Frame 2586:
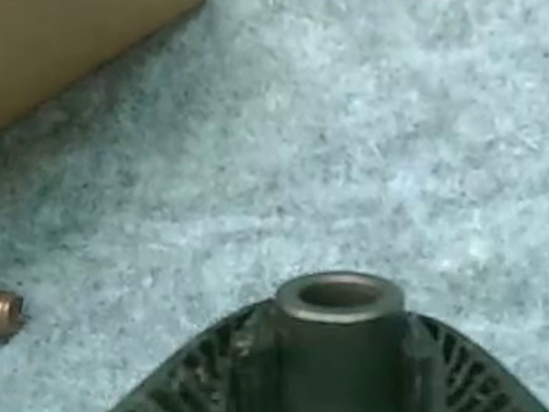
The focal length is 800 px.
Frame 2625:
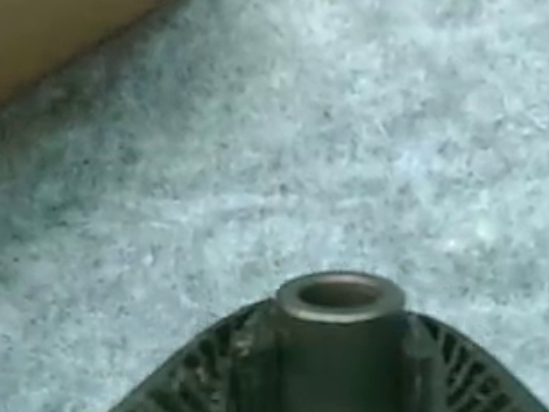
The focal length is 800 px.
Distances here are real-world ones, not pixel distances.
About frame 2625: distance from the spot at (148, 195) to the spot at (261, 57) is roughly 37 millimeters
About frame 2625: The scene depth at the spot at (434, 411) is 103 millimeters.
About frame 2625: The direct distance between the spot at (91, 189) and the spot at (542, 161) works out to 94 millimeters.
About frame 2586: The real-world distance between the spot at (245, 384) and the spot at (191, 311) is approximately 59 millimeters.
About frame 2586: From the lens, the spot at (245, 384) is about 111 millimeters away.
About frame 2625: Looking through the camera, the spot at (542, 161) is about 145 millimeters away.
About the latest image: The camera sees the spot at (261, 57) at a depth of 168 millimeters.
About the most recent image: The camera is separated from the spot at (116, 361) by 170 millimeters.
